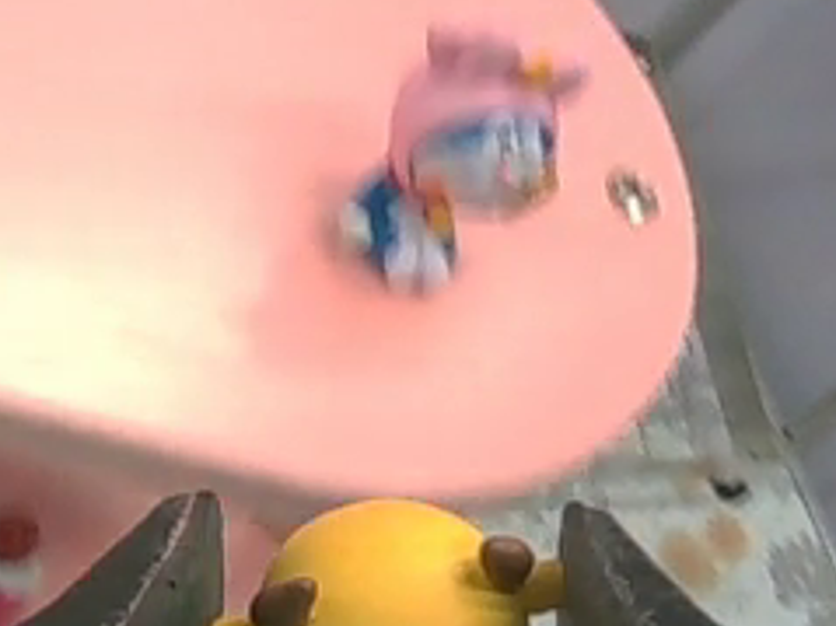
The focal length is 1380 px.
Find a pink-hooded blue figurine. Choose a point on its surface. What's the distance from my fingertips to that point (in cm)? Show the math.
Where the fingertips would meet: at (386, 535), depth ≈ 14.9 cm
Pink-hooded blue figurine: at (477, 110), depth ≈ 22.1 cm
Forward = object depth - fingertip depth = 22.1 - 14.9 = 7.2 cm
Right of the fingertips ≈ 1.4 cm
Down from the fingertips ≈ -6.0 cm
Distance = √(forward² + right² + down²) = √(7.2² + 1.4² + (-6.0)²) = 9.5 cm
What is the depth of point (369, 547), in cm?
13.8
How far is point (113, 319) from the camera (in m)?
0.216
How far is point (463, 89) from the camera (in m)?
0.221
